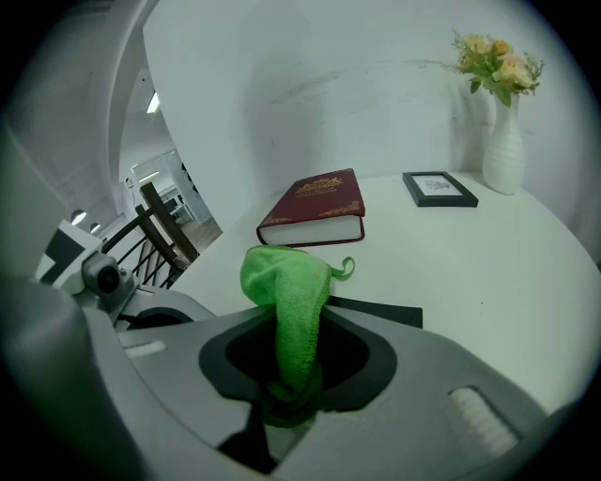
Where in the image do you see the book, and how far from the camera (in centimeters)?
(315, 202), 21.4 centimeters

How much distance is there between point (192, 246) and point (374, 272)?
2.139 m

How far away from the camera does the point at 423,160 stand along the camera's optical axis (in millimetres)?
266

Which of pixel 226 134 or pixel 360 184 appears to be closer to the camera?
pixel 360 184

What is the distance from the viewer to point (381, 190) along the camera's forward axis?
0.900 ft

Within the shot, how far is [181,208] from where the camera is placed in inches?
153.77

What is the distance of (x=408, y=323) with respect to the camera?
78 millimetres

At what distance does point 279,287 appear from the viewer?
9.9cm

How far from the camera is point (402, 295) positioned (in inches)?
4.23

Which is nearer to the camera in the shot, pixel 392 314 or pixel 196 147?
pixel 392 314

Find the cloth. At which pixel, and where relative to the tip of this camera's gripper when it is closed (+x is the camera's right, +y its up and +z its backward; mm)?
(286, 282), offset (-3, 21, 7)

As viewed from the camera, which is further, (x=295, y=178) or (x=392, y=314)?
(x=295, y=178)

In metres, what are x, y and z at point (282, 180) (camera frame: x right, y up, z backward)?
(-0.062, 0.191, -0.453)

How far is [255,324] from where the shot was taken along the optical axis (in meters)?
0.070

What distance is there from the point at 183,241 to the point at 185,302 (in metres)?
2.004

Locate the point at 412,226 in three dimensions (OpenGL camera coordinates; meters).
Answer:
(0.154, 0.015, -0.166)

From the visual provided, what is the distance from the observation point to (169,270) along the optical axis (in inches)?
76.45

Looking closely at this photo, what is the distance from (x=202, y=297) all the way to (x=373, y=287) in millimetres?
241

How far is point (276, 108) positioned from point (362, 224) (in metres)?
0.395

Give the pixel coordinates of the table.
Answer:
(488,282)
